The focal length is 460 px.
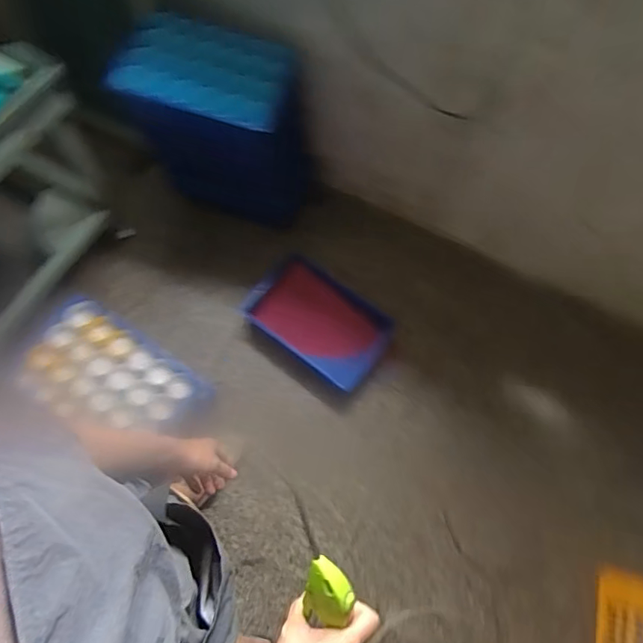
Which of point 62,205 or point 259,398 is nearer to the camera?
point 259,398

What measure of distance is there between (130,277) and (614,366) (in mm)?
1587

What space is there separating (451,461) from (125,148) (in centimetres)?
156.3

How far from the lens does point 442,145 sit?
1.275m

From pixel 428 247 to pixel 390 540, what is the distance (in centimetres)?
90.4

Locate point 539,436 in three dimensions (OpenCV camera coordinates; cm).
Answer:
(66.0, 34.7, 139.5)

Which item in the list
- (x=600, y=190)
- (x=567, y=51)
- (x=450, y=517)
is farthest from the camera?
(x=450, y=517)

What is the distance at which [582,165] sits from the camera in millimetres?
1134

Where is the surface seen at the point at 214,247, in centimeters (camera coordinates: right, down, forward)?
(-37.0, -25.7, 159.0)

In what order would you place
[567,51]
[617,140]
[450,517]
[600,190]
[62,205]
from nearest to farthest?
[567,51] < [617,140] < [600,190] < [450,517] < [62,205]

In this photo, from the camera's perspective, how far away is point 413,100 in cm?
111.4

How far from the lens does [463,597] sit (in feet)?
3.997

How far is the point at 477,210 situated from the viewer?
139.7 cm

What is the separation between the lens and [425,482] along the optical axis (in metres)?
1.341

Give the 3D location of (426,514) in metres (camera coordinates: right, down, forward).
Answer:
(0.297, 0.544, 1.302)

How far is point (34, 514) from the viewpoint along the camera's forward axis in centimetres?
24.8

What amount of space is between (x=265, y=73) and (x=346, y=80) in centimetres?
20.7

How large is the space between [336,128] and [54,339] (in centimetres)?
96.8

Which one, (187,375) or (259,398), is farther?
(259,398)

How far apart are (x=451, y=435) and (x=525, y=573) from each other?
42.0 centimetres

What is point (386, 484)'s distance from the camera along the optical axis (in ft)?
4.291

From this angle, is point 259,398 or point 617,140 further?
point 259,398

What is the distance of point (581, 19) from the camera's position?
867mm
